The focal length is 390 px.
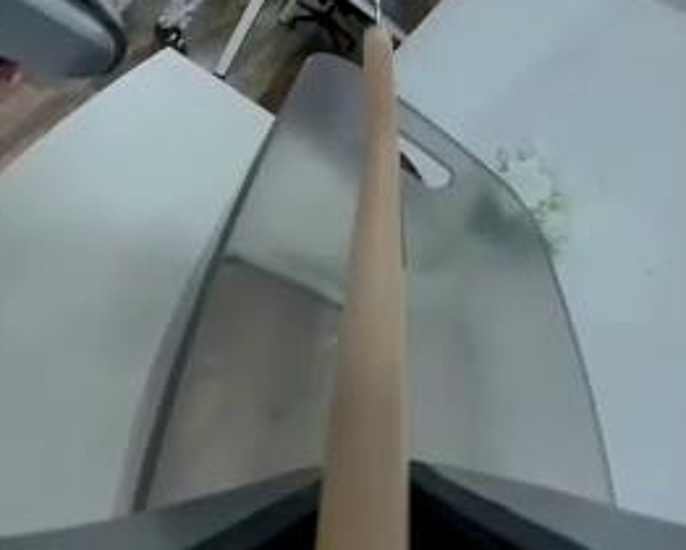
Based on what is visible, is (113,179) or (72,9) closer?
(72,9)

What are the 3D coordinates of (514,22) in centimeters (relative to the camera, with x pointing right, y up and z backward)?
(40.5, 61.5, -79.8)

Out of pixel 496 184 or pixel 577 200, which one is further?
pixel 577 200

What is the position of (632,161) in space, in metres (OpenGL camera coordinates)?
(0.392, 0.156, -0.443)

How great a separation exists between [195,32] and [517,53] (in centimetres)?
179.3

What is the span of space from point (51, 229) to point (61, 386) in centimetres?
14.2

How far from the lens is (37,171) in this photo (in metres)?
0.33

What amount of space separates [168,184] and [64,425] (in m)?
0.27

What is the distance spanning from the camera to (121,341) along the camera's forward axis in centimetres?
31.2

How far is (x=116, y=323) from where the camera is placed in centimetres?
31.6

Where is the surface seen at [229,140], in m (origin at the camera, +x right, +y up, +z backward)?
(-0.155, 0.181, -0.510)

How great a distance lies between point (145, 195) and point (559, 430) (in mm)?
431

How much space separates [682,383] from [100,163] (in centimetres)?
61.5

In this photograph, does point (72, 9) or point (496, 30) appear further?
point (496, 30)

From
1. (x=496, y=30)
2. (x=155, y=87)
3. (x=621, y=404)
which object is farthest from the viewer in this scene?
(x=496, y=30)

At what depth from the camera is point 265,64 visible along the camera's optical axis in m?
2.10

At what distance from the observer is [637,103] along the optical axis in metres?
0.47

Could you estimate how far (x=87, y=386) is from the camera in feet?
0.92

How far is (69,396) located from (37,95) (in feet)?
4.81

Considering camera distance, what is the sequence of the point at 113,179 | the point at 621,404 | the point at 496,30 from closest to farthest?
the point at 621,404, the point at 113,179, the point at 496,30

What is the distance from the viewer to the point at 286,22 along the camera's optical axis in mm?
2580

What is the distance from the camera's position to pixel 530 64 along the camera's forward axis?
0.81 metres

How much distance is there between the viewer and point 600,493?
0.661ft
